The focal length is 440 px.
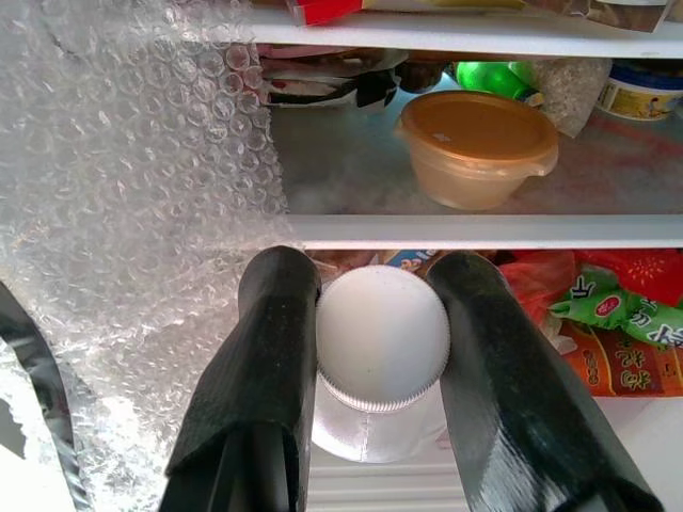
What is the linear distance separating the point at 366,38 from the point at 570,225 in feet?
0.809

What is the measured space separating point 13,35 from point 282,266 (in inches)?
4.76

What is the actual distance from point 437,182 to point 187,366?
23.9 centimetres

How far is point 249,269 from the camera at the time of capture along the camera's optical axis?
100mm

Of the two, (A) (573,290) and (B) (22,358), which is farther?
(A) (573,290)

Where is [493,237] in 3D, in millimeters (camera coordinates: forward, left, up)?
(353, -121, 13)

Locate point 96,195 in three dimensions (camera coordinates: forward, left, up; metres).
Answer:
(0.166, 0.096, 0.022)

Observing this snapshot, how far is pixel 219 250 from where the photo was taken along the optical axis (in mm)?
209

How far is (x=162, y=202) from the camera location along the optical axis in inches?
7.21

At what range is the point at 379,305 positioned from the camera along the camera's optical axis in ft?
0.281

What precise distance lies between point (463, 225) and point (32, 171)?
0.971ft

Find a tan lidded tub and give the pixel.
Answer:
(475,144)

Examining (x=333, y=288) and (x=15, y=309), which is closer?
(x=333, y=288)

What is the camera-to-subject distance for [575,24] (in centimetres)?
23.1

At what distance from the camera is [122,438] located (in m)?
0.233

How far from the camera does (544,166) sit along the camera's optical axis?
0.337 metres

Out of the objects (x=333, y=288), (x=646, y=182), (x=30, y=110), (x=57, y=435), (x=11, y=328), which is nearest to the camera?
(x=333, y=288)

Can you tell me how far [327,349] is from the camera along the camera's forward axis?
0.083 meters
